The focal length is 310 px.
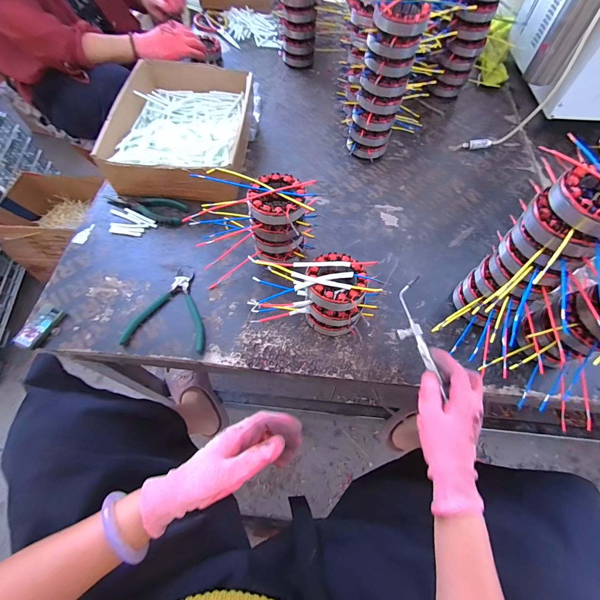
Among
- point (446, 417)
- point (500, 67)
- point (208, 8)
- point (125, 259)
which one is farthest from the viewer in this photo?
point (208, 8)

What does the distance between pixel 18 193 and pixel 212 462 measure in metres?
1.190

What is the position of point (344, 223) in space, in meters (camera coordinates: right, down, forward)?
(0.087, -0.151, 0.615)

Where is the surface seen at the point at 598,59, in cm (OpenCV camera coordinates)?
(59.1, -47.6, 61.9)

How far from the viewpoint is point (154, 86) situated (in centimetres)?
69.3

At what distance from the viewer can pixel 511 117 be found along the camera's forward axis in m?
0.788

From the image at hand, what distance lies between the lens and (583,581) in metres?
0.359

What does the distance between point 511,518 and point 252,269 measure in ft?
1.730

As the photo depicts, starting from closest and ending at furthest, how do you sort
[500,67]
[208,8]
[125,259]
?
[125,259], [500,67], [208,8]

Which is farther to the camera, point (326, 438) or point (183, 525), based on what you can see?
point (326, 438)

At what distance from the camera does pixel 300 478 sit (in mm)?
889

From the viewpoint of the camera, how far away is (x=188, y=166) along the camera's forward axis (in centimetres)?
55.8

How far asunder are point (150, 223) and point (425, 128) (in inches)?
26.66

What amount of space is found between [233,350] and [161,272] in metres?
0.189

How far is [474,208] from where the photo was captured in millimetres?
639

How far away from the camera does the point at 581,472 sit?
35.72 inches

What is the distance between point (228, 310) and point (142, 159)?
0.312m

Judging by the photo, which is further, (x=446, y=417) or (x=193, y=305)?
(x=193, y=305)

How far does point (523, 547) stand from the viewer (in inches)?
15.89

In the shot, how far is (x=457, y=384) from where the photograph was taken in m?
0.354

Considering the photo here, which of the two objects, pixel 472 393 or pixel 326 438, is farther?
pixel 326 438

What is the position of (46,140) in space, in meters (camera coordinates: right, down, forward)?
(-0.936, -0.587, 1.153)

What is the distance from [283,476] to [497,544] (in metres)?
0.590
